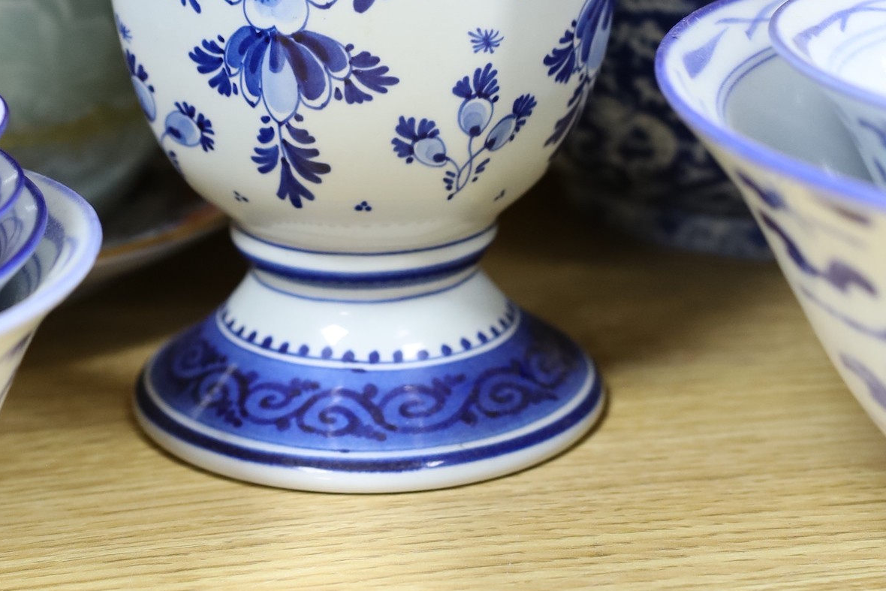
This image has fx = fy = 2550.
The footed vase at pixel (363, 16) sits 52 cm from the camera.
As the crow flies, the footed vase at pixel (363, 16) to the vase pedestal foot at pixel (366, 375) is 9 cm.
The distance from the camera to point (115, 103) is 61 cm.
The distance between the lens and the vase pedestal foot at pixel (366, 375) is 55 cm.
